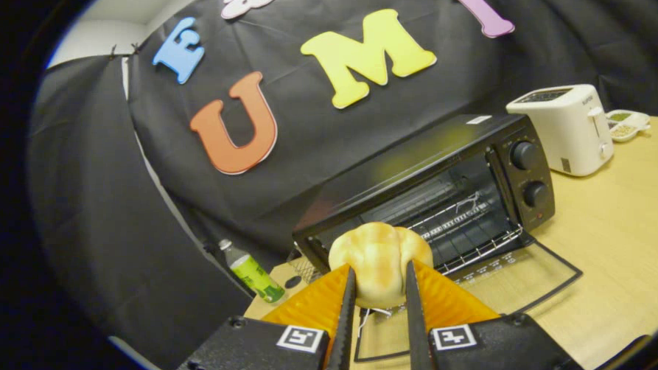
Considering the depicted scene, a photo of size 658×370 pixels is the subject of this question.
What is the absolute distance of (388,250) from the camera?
0.465ft

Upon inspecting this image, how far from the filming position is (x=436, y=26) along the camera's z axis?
0.542 meters

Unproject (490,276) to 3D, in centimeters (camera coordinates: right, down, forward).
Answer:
(19.9, 14.1, 23.8)

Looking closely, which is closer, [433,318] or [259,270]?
[433,318]

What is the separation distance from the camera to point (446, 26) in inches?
20.88

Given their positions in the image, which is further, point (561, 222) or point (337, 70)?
point (337, 70)

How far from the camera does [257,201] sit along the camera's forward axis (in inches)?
29.17

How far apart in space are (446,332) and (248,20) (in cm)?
103.9

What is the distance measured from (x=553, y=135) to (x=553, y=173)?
100 mm

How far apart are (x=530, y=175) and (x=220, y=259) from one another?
948 millimetres

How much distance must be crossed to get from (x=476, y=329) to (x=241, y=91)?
2.767 ft

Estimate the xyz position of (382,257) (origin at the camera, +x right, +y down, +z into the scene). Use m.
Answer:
(0.031, 0.051, 0.139)

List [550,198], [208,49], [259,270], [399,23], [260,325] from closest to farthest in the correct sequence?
[260,325] → [550,198] → [259,270] → [399,23] → [208,49]

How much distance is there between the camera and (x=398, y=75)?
599mm

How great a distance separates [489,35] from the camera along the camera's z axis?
19.32 inches

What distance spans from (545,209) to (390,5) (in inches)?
32.22

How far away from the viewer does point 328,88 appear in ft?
2.131

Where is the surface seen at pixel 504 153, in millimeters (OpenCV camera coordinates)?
(192, -40, 214)

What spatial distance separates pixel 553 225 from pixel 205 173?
0.925 m

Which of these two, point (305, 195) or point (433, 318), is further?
point (305, 195)

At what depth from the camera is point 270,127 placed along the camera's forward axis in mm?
698

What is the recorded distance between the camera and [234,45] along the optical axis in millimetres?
694

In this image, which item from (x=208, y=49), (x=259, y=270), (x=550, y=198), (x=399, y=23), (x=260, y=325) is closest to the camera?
(x=260, y=325)
